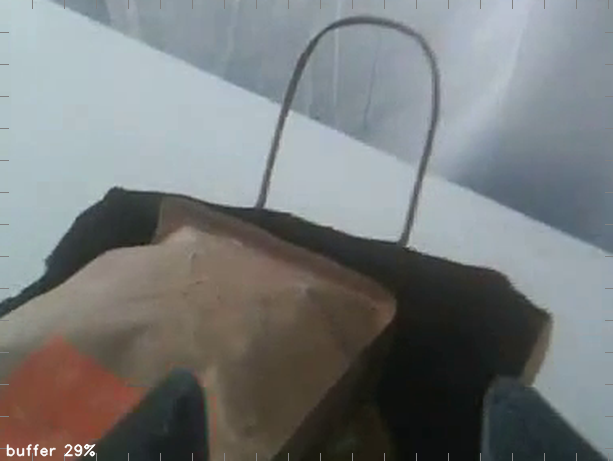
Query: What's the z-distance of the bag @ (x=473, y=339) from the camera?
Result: about 0.351 m
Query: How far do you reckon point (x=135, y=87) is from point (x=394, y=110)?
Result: about 0.291 m
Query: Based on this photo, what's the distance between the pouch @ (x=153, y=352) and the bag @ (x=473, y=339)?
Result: about 0.144 m
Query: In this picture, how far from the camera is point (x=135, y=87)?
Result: about 0.898 m
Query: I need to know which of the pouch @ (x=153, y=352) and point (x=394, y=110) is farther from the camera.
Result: point (x=394, y=110)
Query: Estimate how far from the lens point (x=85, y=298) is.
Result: about 0.320 m
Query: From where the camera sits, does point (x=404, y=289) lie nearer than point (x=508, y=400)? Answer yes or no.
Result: no
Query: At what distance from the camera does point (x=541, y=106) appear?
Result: about 0.761 m
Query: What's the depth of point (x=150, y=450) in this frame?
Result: about 0.093 m
